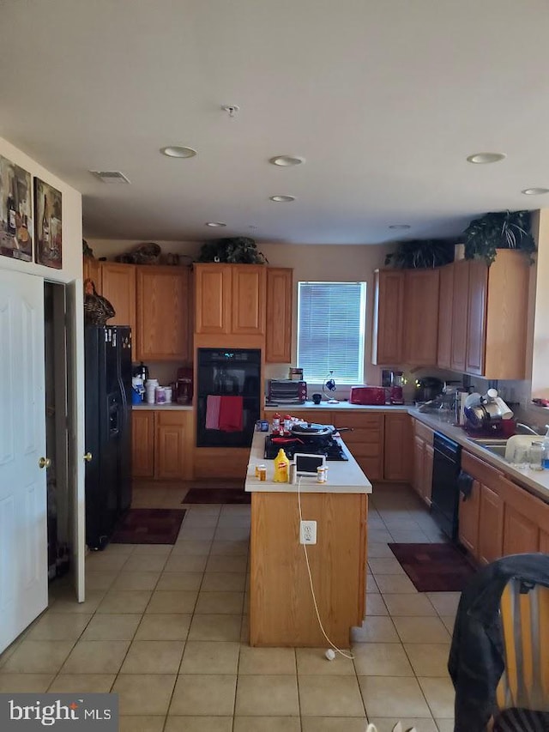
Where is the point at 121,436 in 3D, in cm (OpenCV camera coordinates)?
(-128, 59, 424)

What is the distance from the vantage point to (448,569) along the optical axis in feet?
11.8

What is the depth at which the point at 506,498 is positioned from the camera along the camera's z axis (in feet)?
10.3

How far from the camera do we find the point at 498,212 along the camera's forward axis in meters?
3.99

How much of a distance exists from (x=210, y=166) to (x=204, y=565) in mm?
2646

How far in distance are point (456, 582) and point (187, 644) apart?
1.83m

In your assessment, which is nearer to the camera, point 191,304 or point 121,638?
point 121,638

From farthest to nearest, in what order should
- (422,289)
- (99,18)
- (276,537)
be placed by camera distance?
(422,289), (276,537), (99,18)

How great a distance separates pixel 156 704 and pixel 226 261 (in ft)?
13.1

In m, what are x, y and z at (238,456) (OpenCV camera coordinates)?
(-0.38, 0.95, 5.34)

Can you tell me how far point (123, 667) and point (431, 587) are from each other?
1.96 metres

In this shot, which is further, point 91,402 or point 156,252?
point 156,252

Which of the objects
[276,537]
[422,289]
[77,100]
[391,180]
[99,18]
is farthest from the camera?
[422,289]

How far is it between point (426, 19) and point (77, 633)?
3163 mm

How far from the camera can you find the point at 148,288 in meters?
5.45

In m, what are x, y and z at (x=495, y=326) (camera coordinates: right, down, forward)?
(1.78, -0.32, 4.09)

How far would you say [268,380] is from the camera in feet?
19.0

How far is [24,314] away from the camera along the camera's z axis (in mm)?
2676

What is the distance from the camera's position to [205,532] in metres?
4.17

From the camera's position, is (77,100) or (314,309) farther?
(314,309)

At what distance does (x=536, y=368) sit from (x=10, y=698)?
3933mm

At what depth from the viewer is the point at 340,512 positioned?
2.65 m

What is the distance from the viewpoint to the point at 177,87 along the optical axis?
1944 millimetres
